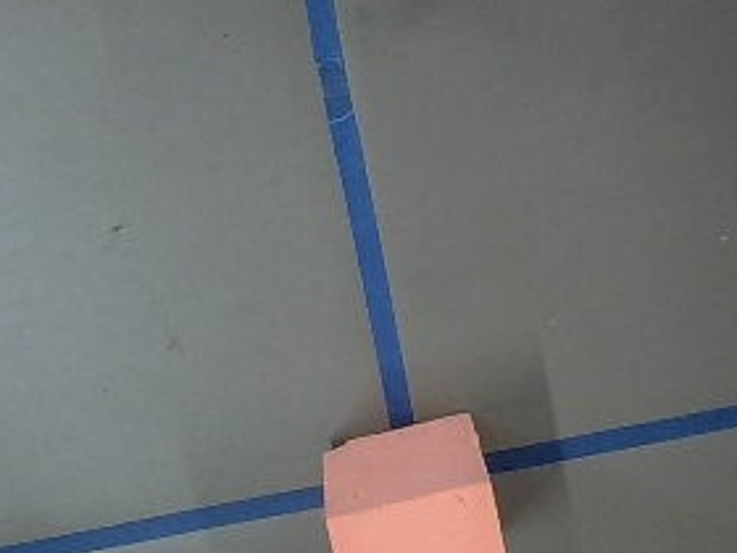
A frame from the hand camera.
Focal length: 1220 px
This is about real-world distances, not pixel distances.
Input: How far from point 593,359 is point 201,435?
Output: 16.1 centimetres
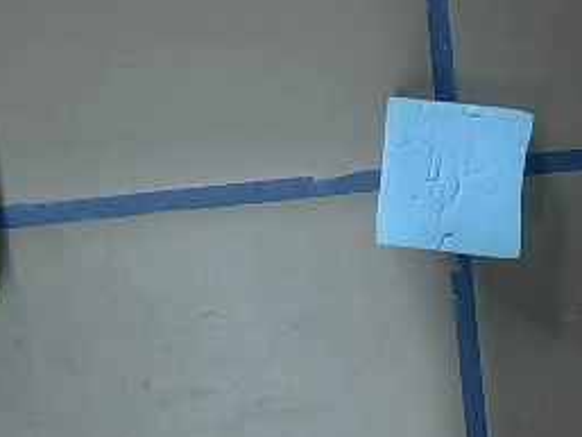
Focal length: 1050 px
Input: How far from point 358,155 is point 454,347?
Output: 10.1 centimetres
